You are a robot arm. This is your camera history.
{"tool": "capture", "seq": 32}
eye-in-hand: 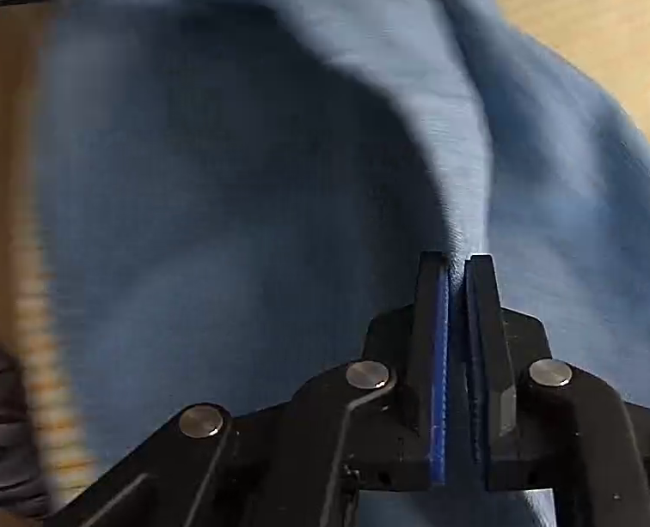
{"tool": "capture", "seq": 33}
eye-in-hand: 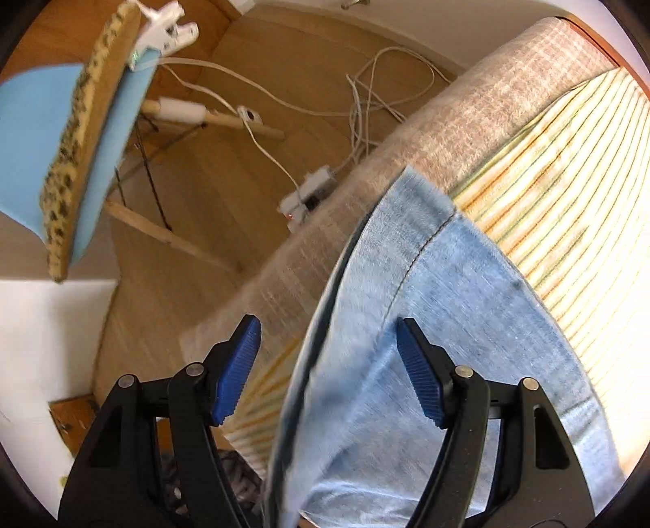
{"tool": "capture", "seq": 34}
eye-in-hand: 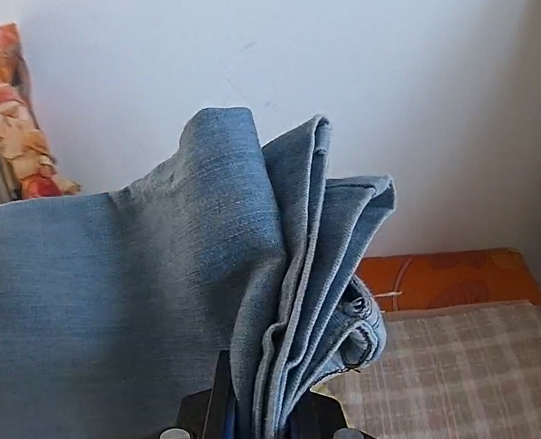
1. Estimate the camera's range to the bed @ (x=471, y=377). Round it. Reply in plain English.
I'd say 28 cm.
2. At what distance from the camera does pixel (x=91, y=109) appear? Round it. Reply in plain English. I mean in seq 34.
34 cm or so.
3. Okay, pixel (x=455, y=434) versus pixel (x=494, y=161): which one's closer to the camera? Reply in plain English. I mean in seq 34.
The closer one is pixel (x=455, y=434).
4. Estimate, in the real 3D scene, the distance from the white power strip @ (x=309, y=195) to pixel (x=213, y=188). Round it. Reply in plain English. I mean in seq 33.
About 33 cm.
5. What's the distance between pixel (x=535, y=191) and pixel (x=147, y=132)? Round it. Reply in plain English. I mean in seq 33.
It's about 83 cm.
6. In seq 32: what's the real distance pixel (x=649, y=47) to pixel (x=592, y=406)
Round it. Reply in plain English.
That's roughly 19 cm.
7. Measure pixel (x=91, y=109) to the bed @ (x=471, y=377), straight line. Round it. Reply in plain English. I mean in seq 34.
I'd say 43 cm.
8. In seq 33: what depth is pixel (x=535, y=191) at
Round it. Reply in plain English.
9 cm, roughly.
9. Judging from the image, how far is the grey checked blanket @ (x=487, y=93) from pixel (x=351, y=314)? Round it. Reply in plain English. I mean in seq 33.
Roughly 15 cm in a straight line.
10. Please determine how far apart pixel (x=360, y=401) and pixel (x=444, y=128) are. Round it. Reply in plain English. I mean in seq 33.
It comes to 16 cm.
